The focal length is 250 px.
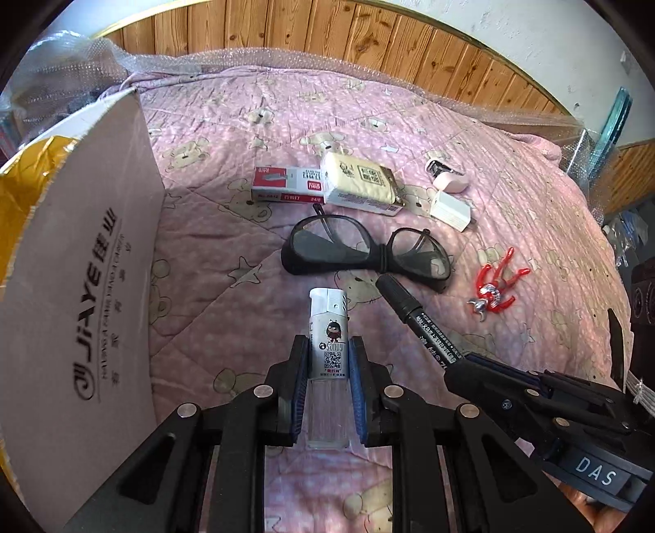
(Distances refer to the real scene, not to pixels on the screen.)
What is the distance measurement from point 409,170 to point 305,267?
7.92 inches

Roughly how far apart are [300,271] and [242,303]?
5.0 centimetres

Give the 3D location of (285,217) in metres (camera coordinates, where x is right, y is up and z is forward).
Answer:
(-0.037, 0.053, 0.216)

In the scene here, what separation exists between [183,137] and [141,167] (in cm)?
15.7

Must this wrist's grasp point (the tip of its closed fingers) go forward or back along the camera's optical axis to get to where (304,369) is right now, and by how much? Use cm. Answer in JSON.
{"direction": "back", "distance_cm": 3.1}

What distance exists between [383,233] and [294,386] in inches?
6.92

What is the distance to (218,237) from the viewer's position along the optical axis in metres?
0.195

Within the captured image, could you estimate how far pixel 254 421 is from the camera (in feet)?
0.210

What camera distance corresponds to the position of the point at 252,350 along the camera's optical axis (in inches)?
6.18

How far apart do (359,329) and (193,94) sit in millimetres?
506

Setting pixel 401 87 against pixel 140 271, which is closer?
pixel 140 271

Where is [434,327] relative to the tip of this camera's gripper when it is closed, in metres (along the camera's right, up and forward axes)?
(0.061, 0.007, 0.001)

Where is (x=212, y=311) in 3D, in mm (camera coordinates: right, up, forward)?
(-82, -24, 165)

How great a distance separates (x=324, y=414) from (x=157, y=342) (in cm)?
12.7

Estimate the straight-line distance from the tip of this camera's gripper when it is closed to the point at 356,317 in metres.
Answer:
0.055

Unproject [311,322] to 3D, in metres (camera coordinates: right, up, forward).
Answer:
(-0.008, -0.022, 0.123)

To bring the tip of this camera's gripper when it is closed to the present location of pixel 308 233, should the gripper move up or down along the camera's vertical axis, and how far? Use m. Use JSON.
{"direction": "up", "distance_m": 0.071}

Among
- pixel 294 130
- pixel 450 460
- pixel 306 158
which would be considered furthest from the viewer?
pixel 294 130

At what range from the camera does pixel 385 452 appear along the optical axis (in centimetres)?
13.5

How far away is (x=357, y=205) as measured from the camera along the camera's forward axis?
22.2cm

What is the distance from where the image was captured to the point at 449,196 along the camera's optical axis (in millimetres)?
249

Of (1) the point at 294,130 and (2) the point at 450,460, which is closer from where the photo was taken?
(2) the point at 450,460

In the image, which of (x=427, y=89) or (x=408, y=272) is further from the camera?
(x=427, y=89)

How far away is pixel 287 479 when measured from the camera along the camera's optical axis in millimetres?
119

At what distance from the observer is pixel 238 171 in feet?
0.779

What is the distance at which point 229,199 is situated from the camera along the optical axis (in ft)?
0.712

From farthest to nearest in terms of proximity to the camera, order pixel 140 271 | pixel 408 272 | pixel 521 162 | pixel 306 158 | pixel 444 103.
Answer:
pixel 444 103 > pixel 521 162 > pixel 306 158 > pixel 408 272 > pixel 140 271
